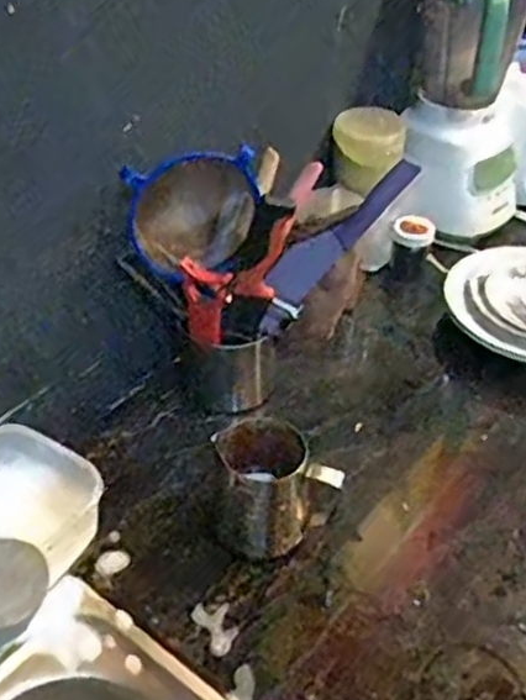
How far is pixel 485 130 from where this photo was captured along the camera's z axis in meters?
1.08

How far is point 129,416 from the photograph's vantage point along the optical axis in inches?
34.26

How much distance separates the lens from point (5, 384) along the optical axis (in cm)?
79.4

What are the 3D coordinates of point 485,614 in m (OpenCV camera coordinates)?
(0.199, 0.236, 0.726)

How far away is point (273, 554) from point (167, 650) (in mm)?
130

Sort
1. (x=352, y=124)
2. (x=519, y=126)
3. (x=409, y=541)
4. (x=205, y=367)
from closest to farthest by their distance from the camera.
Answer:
(x=409, y=541)
(x=205, y=367)
(x=352, y=124)
(x=519, y=126)

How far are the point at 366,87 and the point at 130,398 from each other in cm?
53.3

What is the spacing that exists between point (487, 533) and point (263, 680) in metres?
0.26

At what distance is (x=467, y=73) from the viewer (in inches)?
39.79

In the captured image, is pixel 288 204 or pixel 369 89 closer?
pixel 288 204

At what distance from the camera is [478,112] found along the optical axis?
106.7 centimetres

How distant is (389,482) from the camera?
0.84m

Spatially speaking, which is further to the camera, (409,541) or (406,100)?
(406,100)

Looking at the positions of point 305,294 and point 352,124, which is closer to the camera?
point 305,294

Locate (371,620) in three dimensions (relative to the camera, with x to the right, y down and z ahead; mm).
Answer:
(94, 235, 708)

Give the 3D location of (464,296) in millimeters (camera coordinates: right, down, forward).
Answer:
(247, -65, 983)

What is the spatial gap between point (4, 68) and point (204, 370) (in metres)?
0.37

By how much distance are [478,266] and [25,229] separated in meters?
0.54

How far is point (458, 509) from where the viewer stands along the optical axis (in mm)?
801

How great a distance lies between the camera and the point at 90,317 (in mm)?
844

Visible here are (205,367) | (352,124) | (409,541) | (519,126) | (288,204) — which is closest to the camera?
(288,204)

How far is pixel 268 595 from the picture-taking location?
0.72 m

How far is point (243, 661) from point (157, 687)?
0.240ft
